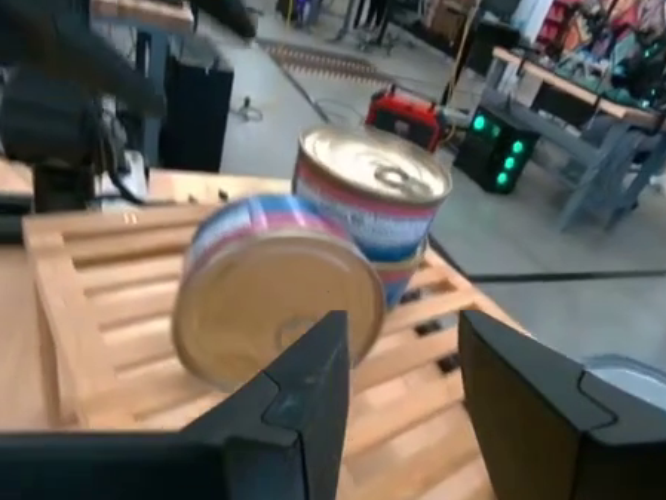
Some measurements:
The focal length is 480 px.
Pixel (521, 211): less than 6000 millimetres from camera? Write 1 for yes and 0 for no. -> 1
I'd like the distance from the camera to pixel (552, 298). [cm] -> The camera is 241.6 centimetres from pixel (552, 298).
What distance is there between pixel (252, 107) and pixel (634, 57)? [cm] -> 270.1 centimetres or so.
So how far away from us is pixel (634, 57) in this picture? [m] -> Around 3.290 metres.
